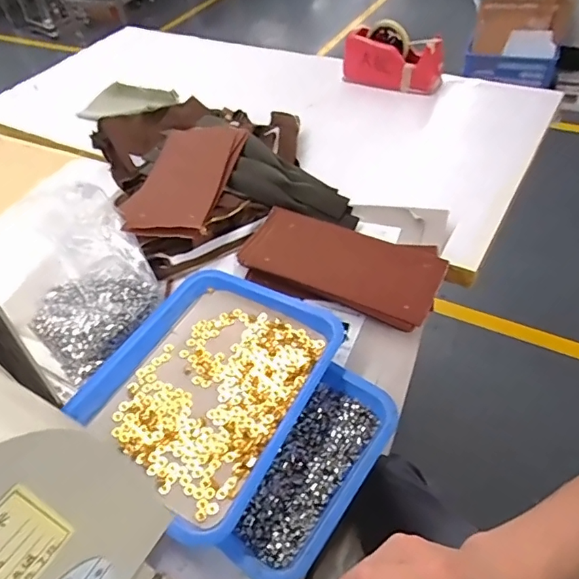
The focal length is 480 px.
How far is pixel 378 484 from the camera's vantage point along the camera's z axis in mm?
666

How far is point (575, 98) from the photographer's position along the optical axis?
80.12 inches

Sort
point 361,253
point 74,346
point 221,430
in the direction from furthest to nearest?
1. point 361,253
2. point 74,346
3. point 221,430

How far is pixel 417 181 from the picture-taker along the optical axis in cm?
120.1

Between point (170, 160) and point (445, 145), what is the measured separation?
0.653 meters

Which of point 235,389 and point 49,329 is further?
point 49,329

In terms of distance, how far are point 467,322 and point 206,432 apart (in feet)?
3.583

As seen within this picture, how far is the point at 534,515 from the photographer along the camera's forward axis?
14.71 inches

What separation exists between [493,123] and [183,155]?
2.190ft

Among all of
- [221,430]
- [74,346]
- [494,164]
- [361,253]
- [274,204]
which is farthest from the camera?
[494,164]

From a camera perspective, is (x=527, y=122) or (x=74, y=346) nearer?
(x=74, y=346)

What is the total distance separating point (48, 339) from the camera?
59.2 centimetres

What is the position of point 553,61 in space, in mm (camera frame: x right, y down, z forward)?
(1115, -963, 2038)

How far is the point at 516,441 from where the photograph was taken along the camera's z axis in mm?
1419

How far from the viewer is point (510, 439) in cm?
142.7

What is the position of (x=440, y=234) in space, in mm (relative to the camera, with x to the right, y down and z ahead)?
(216, -79, 690)

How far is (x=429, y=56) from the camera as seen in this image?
0.900 metres

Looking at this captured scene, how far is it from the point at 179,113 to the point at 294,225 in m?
0.413

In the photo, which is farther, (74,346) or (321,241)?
(321,241)

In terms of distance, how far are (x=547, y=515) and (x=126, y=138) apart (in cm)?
81.6

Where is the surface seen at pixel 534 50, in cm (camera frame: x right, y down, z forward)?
(102.7, -100.1, 202.2)

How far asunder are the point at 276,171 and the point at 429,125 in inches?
18.65

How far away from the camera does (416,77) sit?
94.1cm
